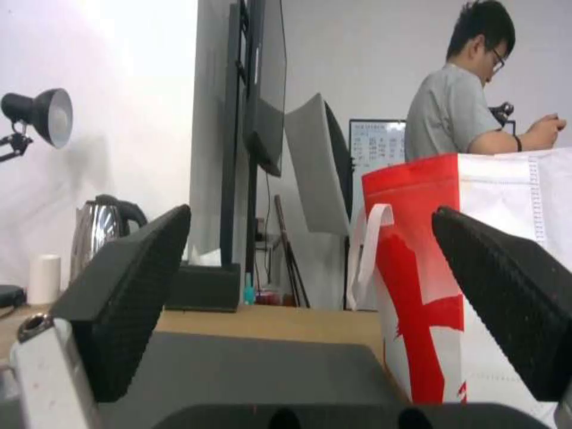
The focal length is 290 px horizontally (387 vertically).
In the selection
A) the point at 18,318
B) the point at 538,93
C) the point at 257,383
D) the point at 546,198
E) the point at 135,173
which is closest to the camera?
the point at 546,198

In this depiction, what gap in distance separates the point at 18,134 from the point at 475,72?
1.602 m

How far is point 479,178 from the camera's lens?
0.352 meters

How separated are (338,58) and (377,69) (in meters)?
0.402

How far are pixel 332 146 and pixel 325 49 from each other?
5.267 ft

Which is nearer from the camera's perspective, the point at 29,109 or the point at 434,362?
the point at 434,362

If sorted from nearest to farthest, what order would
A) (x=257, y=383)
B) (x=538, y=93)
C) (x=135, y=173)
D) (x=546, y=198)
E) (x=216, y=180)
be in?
1. (x=546, y=198)
2. (x=257, y=383)
3. (x=135, y=173)
4. (x=216, y=180)
5. (x=538, y=93)

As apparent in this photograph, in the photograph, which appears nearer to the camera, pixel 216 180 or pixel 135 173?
pixel 135 173

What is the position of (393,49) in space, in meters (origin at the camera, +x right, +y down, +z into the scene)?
(1.045, -1.253, 2.951)

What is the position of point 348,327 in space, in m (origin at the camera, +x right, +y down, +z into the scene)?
(0.159, 0.228, 0.789)

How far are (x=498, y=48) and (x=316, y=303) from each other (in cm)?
227.3

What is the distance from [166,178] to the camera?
3.070 ft

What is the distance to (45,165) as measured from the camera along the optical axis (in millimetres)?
952

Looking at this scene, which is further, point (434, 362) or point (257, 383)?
point (257, 383)

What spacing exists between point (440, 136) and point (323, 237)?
1954 millimetres

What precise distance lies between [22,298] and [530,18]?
12.939 feet

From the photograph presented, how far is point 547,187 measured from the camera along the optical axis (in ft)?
1.135

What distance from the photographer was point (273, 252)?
2243 millimetres

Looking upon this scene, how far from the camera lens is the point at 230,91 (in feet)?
3.469

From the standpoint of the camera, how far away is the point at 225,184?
1058mm

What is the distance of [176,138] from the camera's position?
0.935 meters

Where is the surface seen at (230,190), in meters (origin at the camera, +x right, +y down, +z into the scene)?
(-0.217, -0.065, 1.059)

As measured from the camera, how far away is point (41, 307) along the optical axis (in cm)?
76.4
